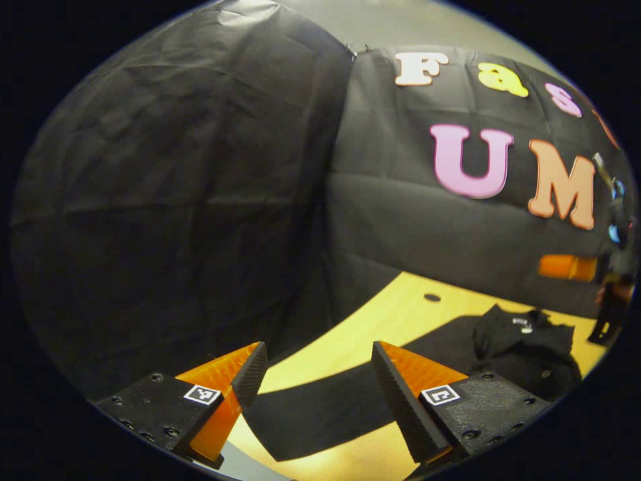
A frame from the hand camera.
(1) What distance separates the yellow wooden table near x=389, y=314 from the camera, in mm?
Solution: Its depth is about 398 millimeters.
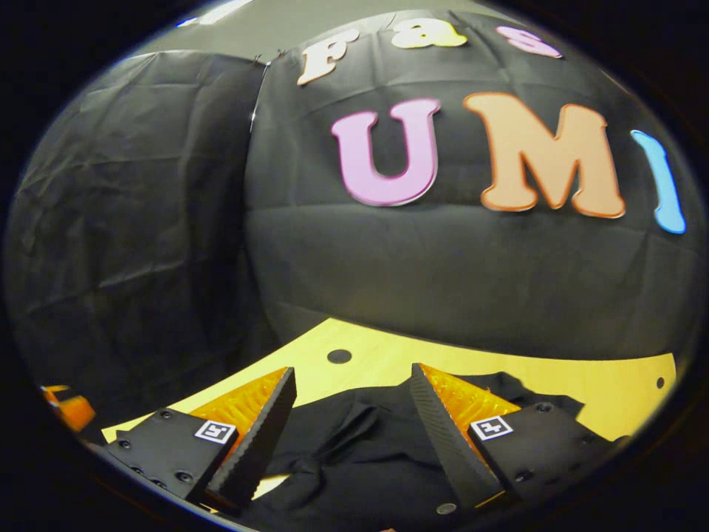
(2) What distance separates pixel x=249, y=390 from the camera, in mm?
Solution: Its depth is about 100 millimeters.
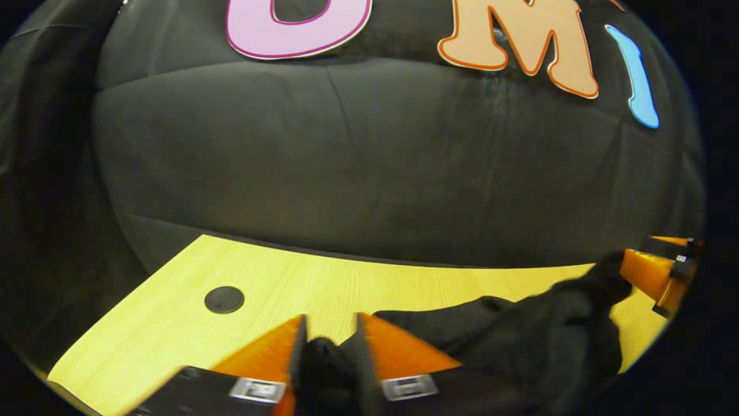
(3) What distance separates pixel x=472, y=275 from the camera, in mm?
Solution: Its depth is about 382 millimeters.
